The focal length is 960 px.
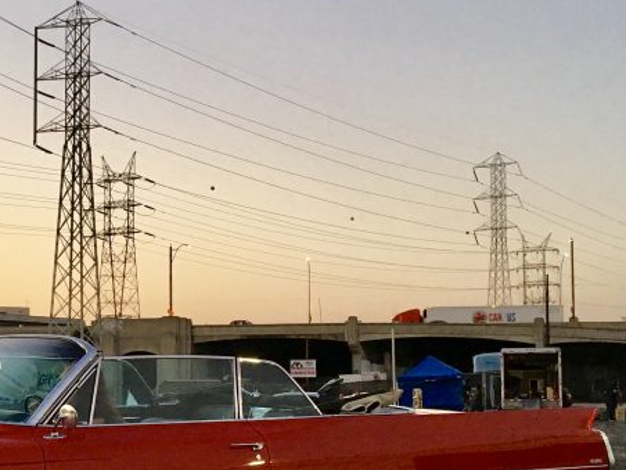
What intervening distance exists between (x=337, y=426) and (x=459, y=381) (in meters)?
31.0

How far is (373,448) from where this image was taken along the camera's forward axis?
554 cm

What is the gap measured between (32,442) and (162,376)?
1.03 m

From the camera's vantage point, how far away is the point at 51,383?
4740 millimetres

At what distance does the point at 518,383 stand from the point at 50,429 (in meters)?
33.2

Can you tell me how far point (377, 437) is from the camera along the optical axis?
5.59 meters

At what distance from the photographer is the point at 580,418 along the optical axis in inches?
259

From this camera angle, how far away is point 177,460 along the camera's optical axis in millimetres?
4754

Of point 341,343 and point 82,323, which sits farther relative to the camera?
point 341,343

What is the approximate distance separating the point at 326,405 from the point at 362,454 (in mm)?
503

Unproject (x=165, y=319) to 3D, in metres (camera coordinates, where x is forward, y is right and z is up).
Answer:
(51.87, -8.07, -4.64)

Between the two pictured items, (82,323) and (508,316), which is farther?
(508,316)

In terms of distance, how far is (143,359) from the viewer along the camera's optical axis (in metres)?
5.23

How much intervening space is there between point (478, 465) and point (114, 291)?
60671 millimetres

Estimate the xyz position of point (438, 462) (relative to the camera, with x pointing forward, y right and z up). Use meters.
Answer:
(5.79, 0.73, -1.36)

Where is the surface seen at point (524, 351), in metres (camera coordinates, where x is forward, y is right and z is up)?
(34.84, 7.23, -4.13)

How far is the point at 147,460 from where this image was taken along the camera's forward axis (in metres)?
4.65

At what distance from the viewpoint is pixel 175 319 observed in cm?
5196

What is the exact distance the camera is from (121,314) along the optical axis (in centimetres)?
6613

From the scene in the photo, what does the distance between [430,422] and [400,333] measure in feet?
208
